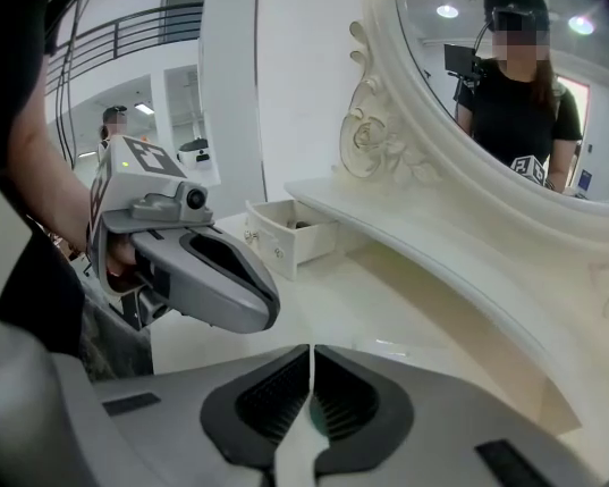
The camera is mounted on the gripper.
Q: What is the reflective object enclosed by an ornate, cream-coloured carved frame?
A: A mirror
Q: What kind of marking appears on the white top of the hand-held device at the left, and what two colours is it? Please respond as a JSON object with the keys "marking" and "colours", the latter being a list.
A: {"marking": "square fiducial marker", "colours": ["black", "white"]}
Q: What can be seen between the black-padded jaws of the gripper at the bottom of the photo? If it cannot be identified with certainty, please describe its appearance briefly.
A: Something pale with a greenish tip
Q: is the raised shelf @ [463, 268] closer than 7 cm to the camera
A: no
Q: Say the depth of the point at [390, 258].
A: About 28.6 cm from the camera.
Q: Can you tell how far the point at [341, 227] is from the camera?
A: Estimated at 27.7 cm.
